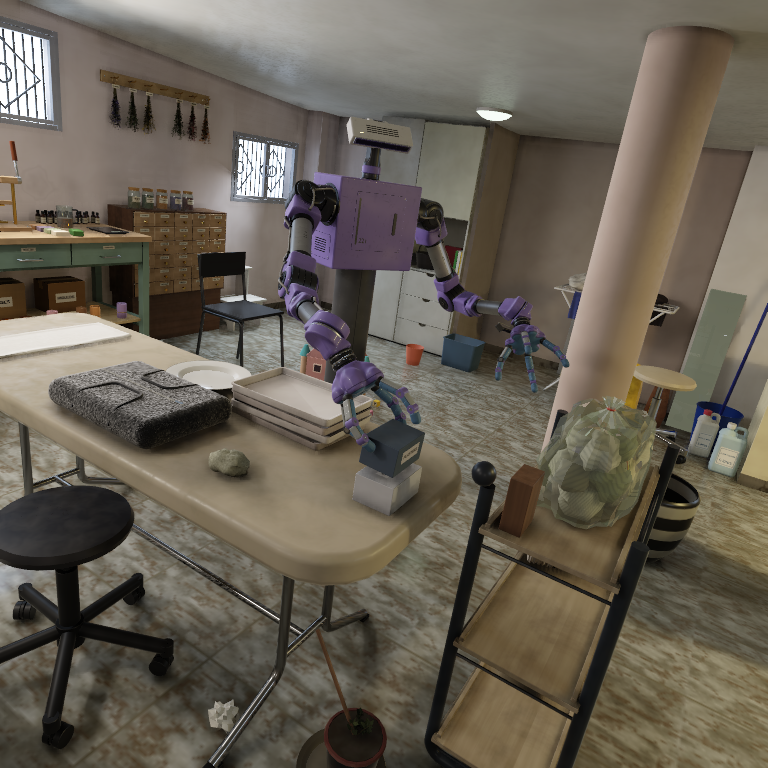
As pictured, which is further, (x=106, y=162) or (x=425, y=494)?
(x=106, y=162)

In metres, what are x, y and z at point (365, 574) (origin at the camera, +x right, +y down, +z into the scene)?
(-0.037, 0.383, 1.143)

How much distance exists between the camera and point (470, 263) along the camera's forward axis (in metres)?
4.81

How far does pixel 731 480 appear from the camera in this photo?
11.339 feet

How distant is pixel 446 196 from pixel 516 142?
2.769ft

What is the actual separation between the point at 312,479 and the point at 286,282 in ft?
1.89

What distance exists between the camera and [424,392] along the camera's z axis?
4.17 metres

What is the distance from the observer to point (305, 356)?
3.74 metres

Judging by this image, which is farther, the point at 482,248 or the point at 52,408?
the point at 482,248

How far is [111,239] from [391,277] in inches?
94.14

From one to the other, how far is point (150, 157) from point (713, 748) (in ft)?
15.19

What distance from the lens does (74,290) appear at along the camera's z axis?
3.80 metres

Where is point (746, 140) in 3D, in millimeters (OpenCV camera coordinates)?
(2252, -1513, 3537)

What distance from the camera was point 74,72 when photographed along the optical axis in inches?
142.41

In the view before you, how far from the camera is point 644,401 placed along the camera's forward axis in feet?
15.03

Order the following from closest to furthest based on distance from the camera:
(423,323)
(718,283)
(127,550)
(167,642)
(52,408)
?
(52,408) < (167,642) < (127,550) < (718,283) < (423,323)

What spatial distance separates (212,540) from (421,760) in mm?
1137

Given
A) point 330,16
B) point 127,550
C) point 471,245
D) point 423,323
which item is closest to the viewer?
point 127,550

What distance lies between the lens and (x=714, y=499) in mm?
3185

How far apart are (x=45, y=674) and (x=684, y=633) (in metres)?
2.13

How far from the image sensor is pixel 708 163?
4006 mm

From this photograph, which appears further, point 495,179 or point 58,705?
point 495,179

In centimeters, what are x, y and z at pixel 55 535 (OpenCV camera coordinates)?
(-80.7, 37.2, 139.8)
